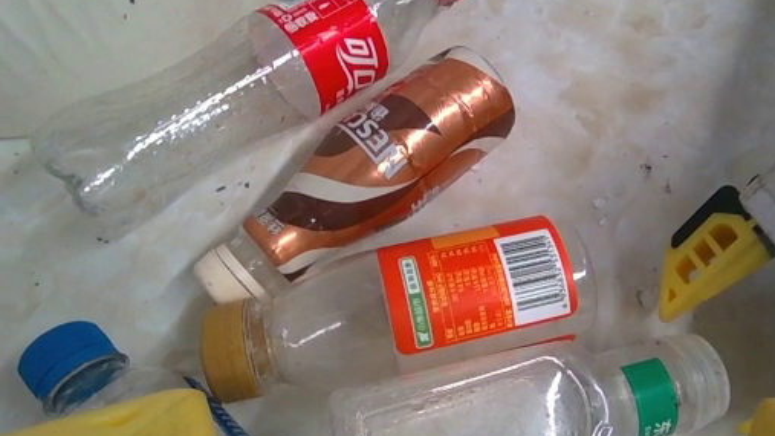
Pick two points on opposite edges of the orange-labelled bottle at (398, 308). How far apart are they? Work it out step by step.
Real size ≈ 15.5 cm
Opposite edges: (201, 351), (590, 268)
Size in the image = √((590 − 201)² + (351 − 268)²) = 398 px
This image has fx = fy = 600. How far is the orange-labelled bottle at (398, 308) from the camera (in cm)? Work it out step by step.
Distance = focal length × real size / size in the image = 600 × 15.5 / 398 = 23.4 cm
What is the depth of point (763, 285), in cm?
32.2
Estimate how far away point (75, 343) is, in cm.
22.8
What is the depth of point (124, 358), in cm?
23.8
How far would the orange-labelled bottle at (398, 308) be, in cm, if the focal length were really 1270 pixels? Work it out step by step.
Distance = focal length × real size / size in the image = 1270 × 15.5 / 398 = 49.5 cm
